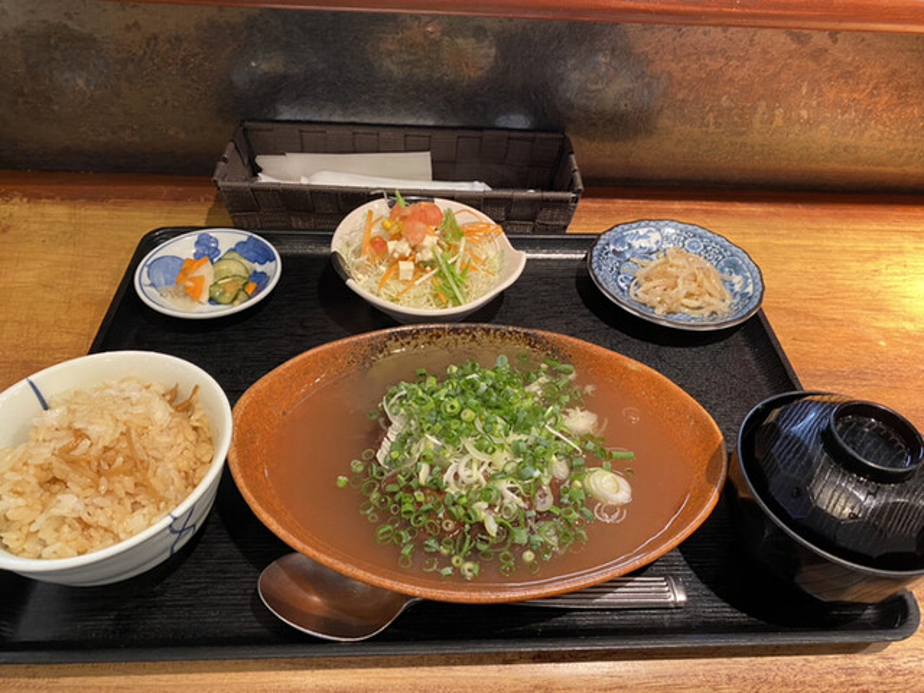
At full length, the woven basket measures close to 25.2 cm.
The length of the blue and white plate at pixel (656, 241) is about 11.4 cm.
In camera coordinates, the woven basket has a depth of 58.9 cm.
